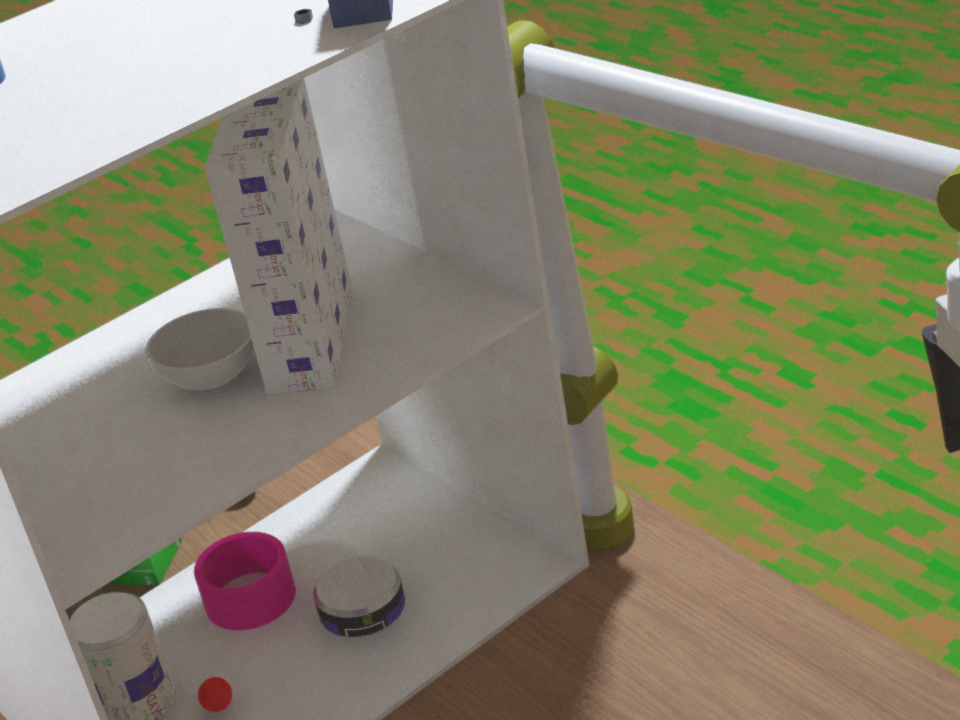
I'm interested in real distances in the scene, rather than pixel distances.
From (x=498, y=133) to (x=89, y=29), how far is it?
340mm

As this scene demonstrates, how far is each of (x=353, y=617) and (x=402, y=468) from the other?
264 millimetres

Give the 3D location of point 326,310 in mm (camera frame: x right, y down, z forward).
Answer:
(-129, -42, 1395)

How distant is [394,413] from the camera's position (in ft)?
5.83

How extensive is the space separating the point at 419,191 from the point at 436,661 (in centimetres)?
43.4

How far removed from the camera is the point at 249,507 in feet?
5.86

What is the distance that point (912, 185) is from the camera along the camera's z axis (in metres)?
1.22

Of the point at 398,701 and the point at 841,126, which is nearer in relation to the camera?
the point at 841,126

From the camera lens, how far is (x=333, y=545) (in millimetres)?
1701

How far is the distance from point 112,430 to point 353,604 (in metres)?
0.31

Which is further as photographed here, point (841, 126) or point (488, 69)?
point (488, 69)

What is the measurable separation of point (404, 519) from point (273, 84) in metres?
0.65

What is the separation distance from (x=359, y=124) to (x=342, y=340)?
0.732ft

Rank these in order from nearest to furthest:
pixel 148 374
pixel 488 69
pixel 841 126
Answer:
pixel 841 126 < pixel 488 69 < pixel 148 374

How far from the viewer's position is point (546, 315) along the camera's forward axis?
1459mm

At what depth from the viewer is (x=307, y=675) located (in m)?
1.55

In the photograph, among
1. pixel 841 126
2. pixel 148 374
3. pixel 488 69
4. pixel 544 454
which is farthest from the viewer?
pixel 544 454

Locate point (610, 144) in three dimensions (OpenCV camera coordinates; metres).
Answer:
(0.332, -0.548, 4.224)

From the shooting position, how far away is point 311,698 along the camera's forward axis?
1.52 m

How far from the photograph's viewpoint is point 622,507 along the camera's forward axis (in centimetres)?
163.5

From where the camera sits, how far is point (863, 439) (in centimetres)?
308.4

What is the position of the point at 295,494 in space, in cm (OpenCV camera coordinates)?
(-19.9, 14.5, 179.2)

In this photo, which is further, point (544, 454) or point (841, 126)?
point (544, 454)
